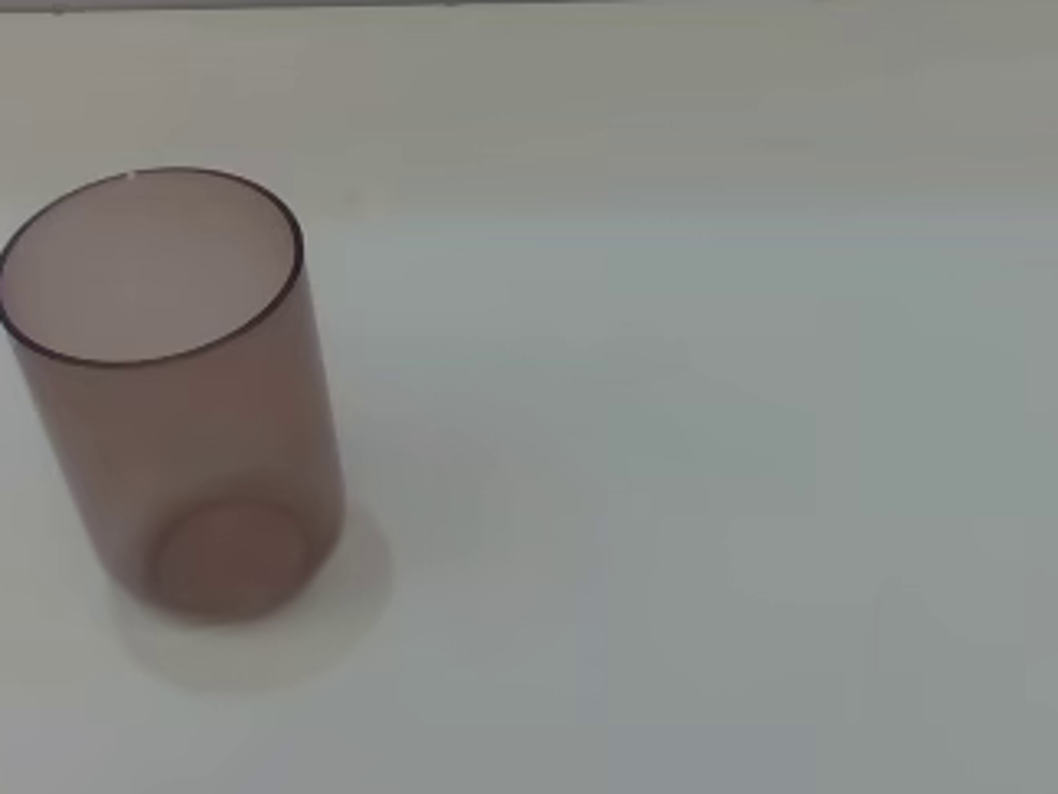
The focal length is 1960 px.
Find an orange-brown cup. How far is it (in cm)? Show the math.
Pixel: (155, 292)
Opposite edges: (133, 175), (204, 617)
Span in pixels = √((204 - 133)² + (617 - 175)²) = 448 px
True span ≈ 10.8 cm
Depth = focal length · true span / span in pixels = 1960 · 10.8 / 448 = 47.2 cm
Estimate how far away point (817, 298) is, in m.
0.572
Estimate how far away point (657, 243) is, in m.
0.594
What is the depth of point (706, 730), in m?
0.461
